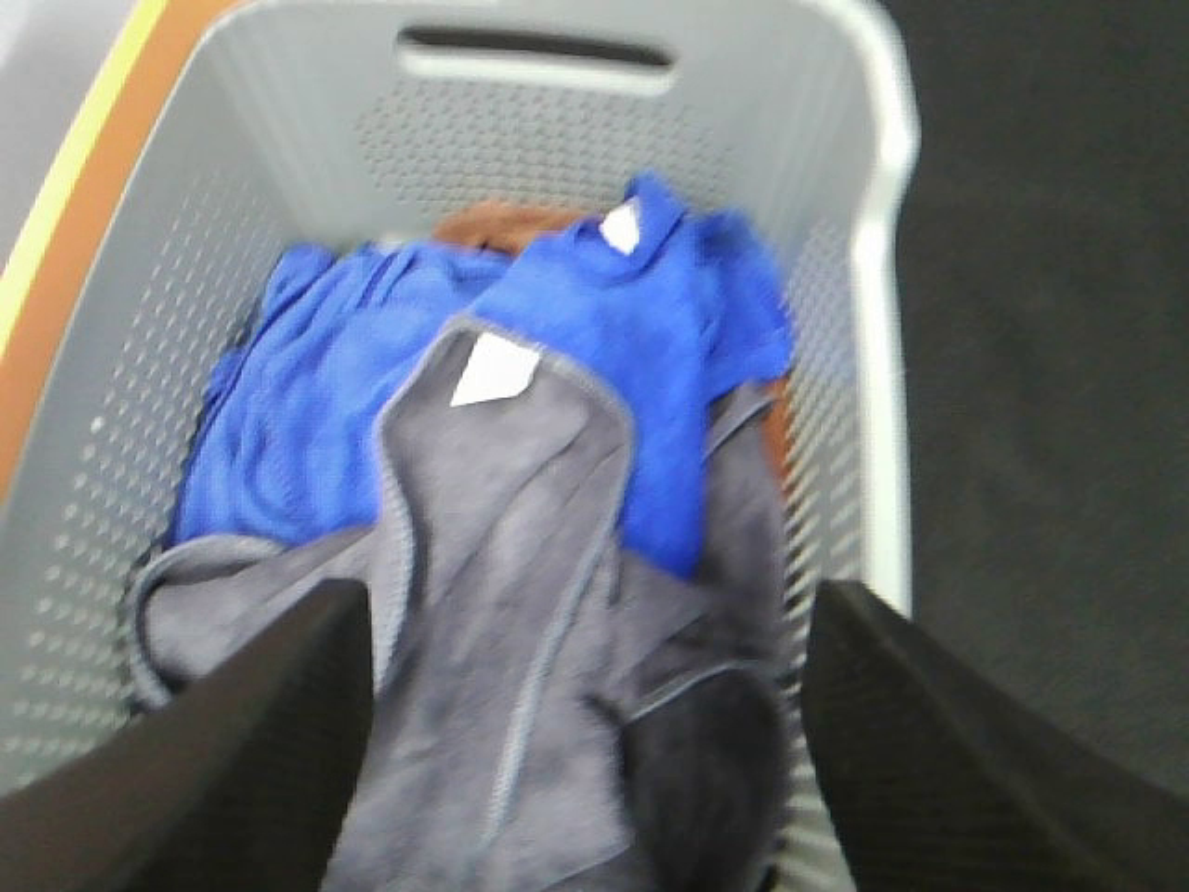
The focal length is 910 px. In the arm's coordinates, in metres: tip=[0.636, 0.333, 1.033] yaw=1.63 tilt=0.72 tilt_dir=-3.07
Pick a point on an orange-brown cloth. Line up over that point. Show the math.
Orange-brown cloth: at (504, 223)
Where the gripper would land: (582, 710)
Error right in the picture ≈ -0.041 m
Error up in the picture ≈ 0.232 m
Picture right, in the arm's axes = (cos(yaw), sin(yaw)) = (cos(1.63), sin(1.63)) = (-0.059, 0.998)
Picture up, in the arm's axes = (-sin(yaw), cos(yaw)) = (-0.998, -0.059)
Move = error right · picture right + error up · picture up = -0.041 · (-0.059, 0.998) + 0.232 · (-0.998, -0.059) = (-0.229, -0.055) m
Goal = tip + move = (0.636, 0.333) + (-0.229, -0.055) = (0.407, 0.278) m
Length of the move = √((-0.229)² + (-0.055)²) = 0.236 m
Lined up before the move (within 0.02 m)? 0.236 ≥ 0.02, so no
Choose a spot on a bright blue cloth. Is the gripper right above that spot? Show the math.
Bright blue cloth: at (614, 326)
Where the gripper would land: (582, 710)
Error right in the picture ≈ 0.011 m
Error up in the picture ≈ 0.158 m
Picture right, in the arm's axes = (cos(yaw), sin(yaw)) = (cos(1.63), sin(1.63)) = (-0.059, 0.998)
Picture up, in the arm's axes = (-sin(yaw), cos(yaw)) = (-0.998, -0.059)
Move = error right · picture right + error up · picture up = 0.011 · (-0.059, 0.998) + 0.158 · (-0.998, -0.059) = (-0.158, 0.002) m
Goal = tip + move = (0.636, 0.333) + (-0.158, 0.002) = (0.478, 0.335) m
Length of the move = √((-0.158)² + 0.002²) = 0.158 m
Lined up (within 0.02 m)? 0.158 ≥ 0.02, so no
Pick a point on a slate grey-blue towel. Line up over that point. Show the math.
Slate grey-blue towel: at (528, 653)
Where the gripper would land: (582, 710)
Error right in the picture ≈ -0.018 m
Error up in the picture ≈ 0.018 m
Picture right, in the arm's axes = (cos(yaw), sin(yaw)) = (cos(1.63), sin(1.63)) = (-0.059, 0.998)
Picture up, in the arm's axes = (-sin(yaw), cos(yaw)) = (-0.998, -0.059)
Move = error right · picture right + error up · picture up = -0.018 · (-0.059, 0.998) + 0.018 · (-0.998, -0.059) = (-0.017, -0.019) m
Goal = tip + move = (0.636, 0.333) + (-0.017, -0.019) = (0.619, 0.314) m
Length of the move = √((-0.017)² + (-0.019)²) = 0.025 m
Lined up before the move (within 0.02 m)? 0.025 ≥ 0.02, so no
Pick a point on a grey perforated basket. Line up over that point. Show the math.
Grey perforated basket: at (836, 223)
Where the gripper would land: (582, 710)
Error right in the picture ≈ 0.091 m
Error up in the picture ≈ 0.171 m
Picture right, in the arm's axes = (cos(yaw), sin(yaw)) = (cos(1.63), sin(1.63)) = (-0.059, 0.998)
Picture up, in the arm's axes = (-sin(yaw), cos(yaw)) = (-0.998, -0.059)
Move = error right · picture right + error up · picture up = 0.091 · (-0.059, 0.998) + 0.171 · (-0.998, -0.059) = (-0.176, 0.081) m
Goal = tip + move = (0.636, 0.333) + (-0.176, 0.081) = (0.460, 0.414) m
Length of the move = √((-0.176)² + 0.081²) = 0.194 m
Lined up before the move (within 0.02 m)? 0.194 ≥ 0.02, so no
